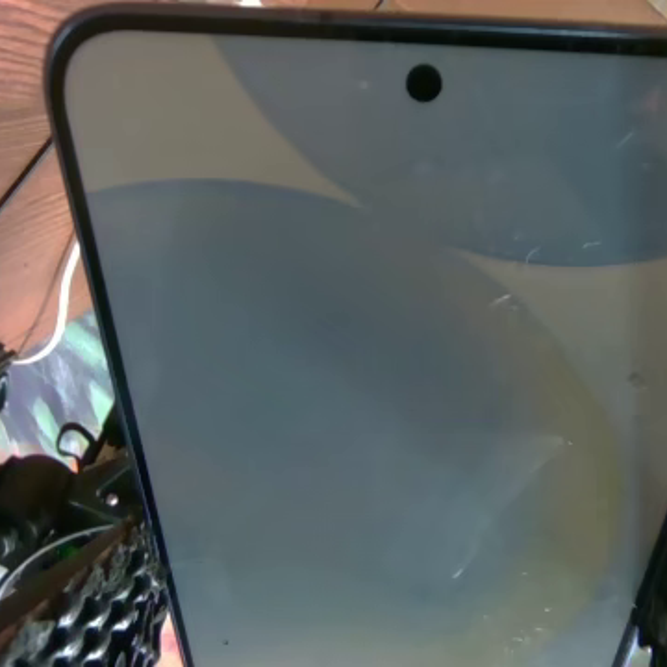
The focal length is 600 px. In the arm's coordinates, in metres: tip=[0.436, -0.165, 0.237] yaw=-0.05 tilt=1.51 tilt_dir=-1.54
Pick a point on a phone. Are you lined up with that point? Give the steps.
Phone: at (432, 219)
Going straight down, the gripper lands at: (405, 547)
Error right in the picture ≈ 0.045 m
Error up in the picture ≈ 0.012 m
Picture right, in the arm's axes = (cos(yaw), sin(yaw)) = (cos(-0.05), sin(-0.05)) = (0.999, -0.050)
Picture up, in the arm's axes = (-sin(yaw), cos(yaw)) = (0.050, 0.999)
Move = error right × picture right + error up × picture up = 0.045 × (0.999, -0.050) + 0.012 × (0.050, 0.999) = (0.046, 0.010) m
New position = tip + move = (0.436, -0.165) + (0.046, 0.010) = (0.482, -0.155) m
Length of the move = √(0.046² + 0.010²) = 0.047 m
Lined up (within 0.02 m)? 0.047 ≥ 0.02, so no
